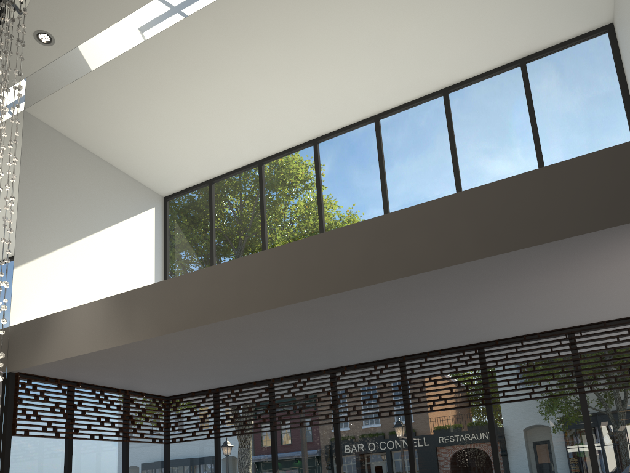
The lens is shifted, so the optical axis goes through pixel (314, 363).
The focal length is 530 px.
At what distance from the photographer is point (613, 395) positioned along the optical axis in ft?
16.3

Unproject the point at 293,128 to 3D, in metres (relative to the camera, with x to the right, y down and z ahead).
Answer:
(-0.28, -3.02, 6.81)

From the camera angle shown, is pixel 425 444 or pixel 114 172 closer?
pixel 425 444

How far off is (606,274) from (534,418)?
1.85 meters

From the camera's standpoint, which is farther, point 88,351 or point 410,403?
point 410,403

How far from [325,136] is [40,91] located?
3368 mm

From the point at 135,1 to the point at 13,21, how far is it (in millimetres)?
1154

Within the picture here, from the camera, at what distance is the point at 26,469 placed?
18.1 ft

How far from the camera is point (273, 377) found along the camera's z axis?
21.7ft

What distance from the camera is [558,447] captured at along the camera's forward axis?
5097 millimetres

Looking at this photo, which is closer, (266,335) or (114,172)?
(266,335)

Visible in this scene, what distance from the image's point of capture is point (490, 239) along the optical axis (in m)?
3.38

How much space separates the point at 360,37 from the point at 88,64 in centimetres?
288

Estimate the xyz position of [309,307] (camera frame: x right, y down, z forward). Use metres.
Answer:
(-0.04, -0.44, 4.10)

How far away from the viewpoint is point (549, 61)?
19.0 feet

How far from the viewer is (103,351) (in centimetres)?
495

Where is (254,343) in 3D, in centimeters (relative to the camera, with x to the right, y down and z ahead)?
(-57, -20, 500)

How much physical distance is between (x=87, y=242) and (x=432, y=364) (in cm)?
453

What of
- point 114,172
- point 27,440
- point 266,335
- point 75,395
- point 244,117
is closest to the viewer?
point 266,335

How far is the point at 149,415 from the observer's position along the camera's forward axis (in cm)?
719

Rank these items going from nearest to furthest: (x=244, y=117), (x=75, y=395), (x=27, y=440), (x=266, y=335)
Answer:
1. (x=266, y=335)
2. (x=27, y=440)
3. (x=75, y=395)
4. (x=244, y=117)

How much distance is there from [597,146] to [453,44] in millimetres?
1858

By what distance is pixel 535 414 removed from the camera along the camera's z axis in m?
5.24
